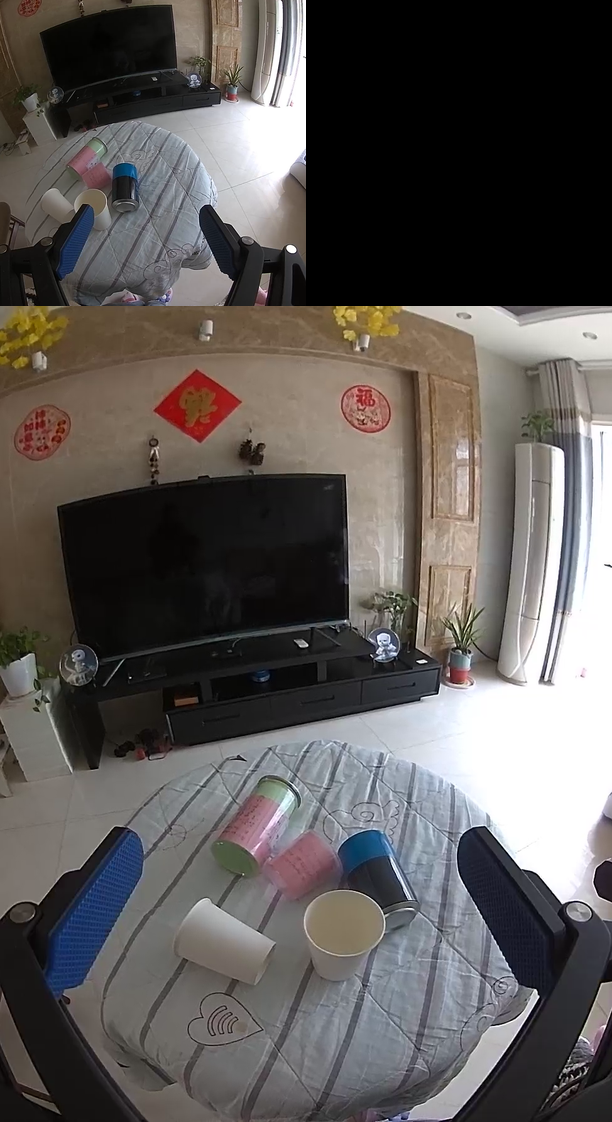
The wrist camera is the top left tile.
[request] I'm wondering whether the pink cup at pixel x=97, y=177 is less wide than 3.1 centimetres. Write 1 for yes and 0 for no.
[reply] 0
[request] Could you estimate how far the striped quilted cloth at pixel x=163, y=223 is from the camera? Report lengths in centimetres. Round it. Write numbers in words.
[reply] thirty-seven centimetres
